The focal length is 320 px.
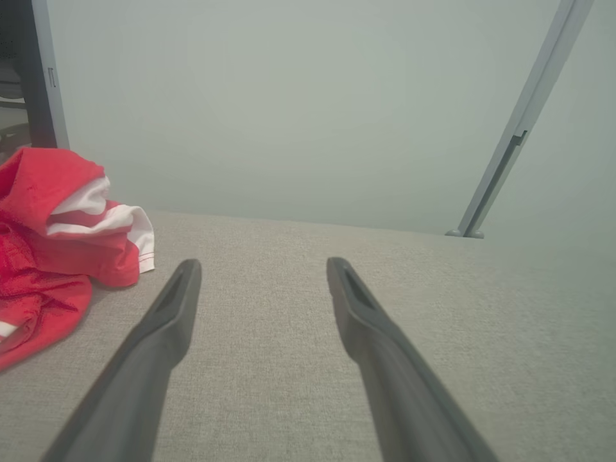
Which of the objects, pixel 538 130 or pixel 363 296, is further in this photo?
pixel 538 130

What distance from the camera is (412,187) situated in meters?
0.79

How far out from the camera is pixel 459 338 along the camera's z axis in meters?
0.31

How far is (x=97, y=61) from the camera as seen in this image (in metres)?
0.53

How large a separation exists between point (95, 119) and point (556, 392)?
793 millimetres

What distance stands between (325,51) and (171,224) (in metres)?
0.45

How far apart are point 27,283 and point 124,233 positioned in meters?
0.08

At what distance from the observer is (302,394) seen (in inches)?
8.92

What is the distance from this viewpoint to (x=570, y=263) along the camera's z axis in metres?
0.51

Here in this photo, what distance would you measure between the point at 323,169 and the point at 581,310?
489 millimetres

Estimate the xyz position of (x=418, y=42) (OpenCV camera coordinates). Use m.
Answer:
(0.209, -0.361, 0.620)

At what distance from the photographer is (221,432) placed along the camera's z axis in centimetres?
19.5

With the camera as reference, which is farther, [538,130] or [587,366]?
[538,130]

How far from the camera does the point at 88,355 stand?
21.4 centimetres

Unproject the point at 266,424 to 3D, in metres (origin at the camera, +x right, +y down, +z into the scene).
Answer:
(-0.027, 0.125, 0.205)

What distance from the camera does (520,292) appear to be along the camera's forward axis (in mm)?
400

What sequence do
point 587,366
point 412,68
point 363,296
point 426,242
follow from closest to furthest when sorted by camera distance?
point 363,296 → point 587,366 → point 426,242 → point 412,68

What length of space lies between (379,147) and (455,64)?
0.694ft

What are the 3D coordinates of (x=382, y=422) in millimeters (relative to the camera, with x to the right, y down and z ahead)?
(15, 39, 66)

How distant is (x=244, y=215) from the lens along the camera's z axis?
751mm

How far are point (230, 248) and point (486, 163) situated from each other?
68.0 centimetres

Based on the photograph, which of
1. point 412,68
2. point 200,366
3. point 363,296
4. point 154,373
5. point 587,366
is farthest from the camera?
point 412,68

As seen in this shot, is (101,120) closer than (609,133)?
Yes
